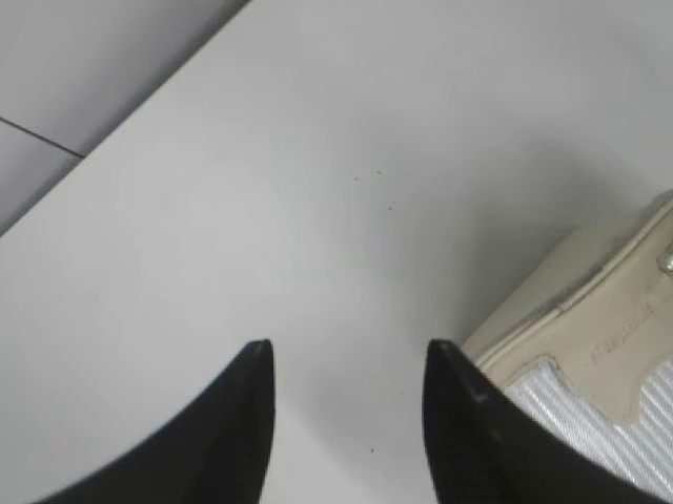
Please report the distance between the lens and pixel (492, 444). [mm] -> 76 millimeters
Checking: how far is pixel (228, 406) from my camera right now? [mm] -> 87 millimeters
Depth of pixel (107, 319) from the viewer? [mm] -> 434 millimeters
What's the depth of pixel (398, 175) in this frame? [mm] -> 411 millimeters
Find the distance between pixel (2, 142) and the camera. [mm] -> 426 millimeters
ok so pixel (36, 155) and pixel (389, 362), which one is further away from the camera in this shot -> pixel (36, 155)
